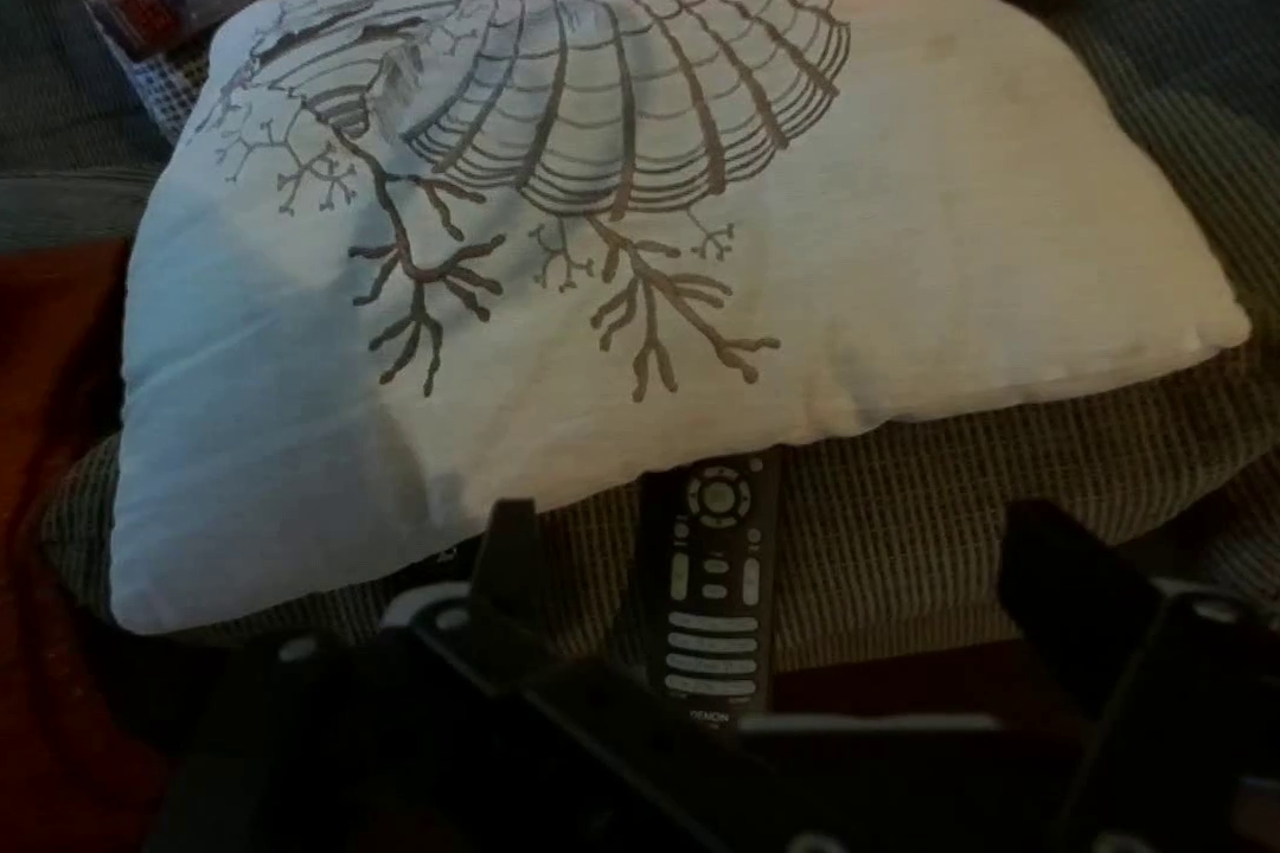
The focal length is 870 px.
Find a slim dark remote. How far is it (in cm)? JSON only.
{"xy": [706, 546], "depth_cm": 35.4}
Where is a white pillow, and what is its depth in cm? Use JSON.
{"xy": [496, 292], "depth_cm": 29.9}
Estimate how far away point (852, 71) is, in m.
0.318
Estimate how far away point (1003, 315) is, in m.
0.291
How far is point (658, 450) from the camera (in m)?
0.304
